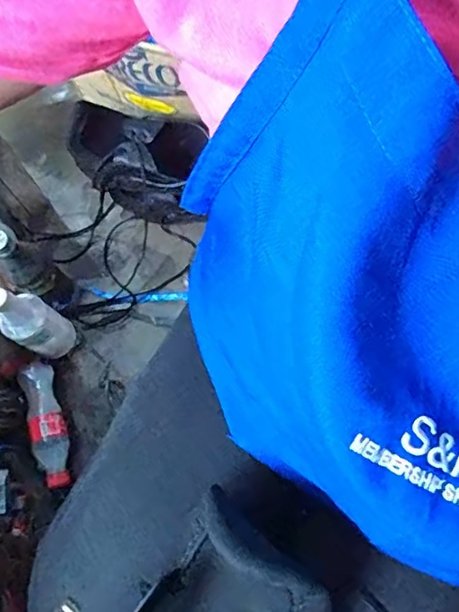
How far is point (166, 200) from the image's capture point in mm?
846

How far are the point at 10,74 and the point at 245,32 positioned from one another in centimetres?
12.2

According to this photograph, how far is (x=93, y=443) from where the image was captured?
2.641ft

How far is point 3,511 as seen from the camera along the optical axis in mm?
733

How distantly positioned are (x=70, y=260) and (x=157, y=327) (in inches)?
7.96

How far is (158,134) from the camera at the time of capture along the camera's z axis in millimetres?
816

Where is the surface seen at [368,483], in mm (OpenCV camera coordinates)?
(55, 70, 204)

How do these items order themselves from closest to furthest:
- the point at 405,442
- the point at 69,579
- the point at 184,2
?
the point at 184,2 → the point at 405,442 → the point at 69,579

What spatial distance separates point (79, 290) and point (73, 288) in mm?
13

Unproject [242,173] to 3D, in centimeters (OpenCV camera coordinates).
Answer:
(0.5, -5.3, 21.7)

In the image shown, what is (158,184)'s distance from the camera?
0.807 meters

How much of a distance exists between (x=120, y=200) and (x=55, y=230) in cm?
15.1

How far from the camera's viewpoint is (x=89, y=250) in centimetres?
91.8

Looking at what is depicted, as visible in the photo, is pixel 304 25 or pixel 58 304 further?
pixel 58 304

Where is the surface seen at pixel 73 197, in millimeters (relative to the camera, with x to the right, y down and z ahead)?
(-276, -191, 959)

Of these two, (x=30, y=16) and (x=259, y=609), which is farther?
(x=259, y=609)

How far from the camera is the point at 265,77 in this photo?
17.9 centimetres

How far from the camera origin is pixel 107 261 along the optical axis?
904 millimetres

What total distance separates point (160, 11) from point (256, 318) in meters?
0.136

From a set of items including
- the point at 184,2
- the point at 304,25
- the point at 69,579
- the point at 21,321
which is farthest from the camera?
the point at 21,321

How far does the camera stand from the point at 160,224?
919mm

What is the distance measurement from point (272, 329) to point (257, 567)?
141 millimetres

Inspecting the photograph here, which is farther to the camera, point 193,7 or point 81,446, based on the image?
point 81,446
